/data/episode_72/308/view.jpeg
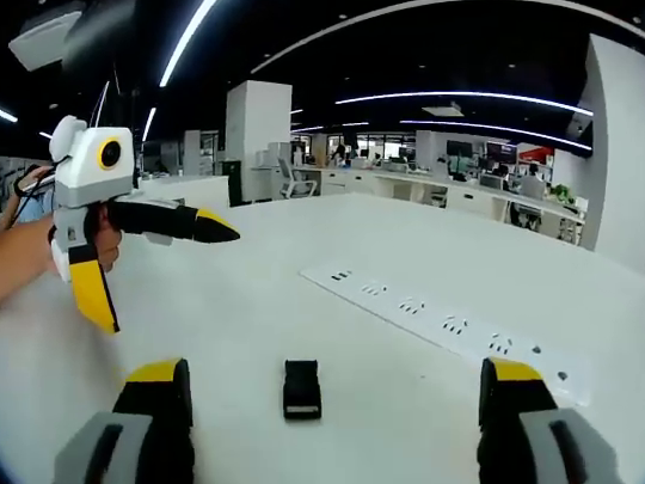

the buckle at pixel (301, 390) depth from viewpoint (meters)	0.115
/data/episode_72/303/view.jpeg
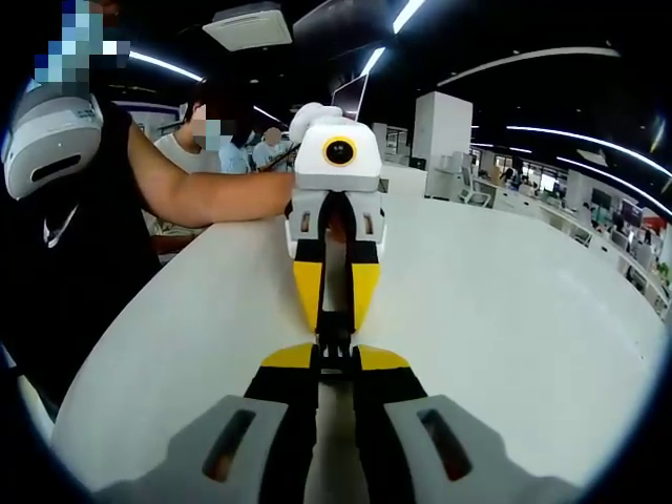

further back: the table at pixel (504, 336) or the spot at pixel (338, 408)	table at pixel (504, 336)
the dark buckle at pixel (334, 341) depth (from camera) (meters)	0.128
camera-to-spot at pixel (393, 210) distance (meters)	0.448
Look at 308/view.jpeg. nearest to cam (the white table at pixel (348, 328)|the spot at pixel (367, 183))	white table at pixel (348, 328)
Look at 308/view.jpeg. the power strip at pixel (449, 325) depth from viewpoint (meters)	0.172
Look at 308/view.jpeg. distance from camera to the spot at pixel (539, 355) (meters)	0.121
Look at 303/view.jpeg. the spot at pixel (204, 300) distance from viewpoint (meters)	0.161
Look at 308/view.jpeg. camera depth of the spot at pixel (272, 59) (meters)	3.283
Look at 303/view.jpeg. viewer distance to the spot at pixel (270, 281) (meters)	0.196
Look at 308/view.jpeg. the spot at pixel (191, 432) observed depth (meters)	0.086
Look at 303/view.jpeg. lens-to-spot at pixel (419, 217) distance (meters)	0.416
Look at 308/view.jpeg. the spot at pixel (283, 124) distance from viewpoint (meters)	4.555
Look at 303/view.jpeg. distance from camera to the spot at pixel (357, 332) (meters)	0.147
